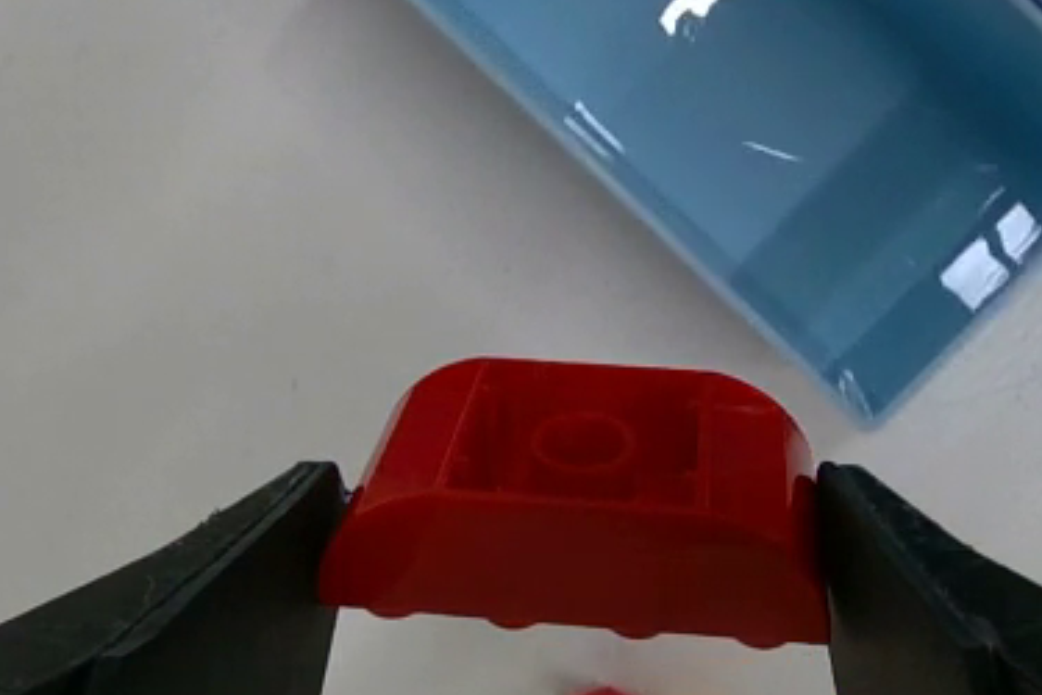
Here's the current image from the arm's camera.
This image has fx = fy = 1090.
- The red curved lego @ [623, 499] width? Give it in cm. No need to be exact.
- 3 cm wide.
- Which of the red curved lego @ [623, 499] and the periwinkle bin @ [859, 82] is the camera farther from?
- It's the periwinkle bin.
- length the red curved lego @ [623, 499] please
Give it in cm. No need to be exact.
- close to 5 cm
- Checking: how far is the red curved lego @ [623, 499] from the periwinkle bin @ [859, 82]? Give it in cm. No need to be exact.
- Best guess: 16 cm.
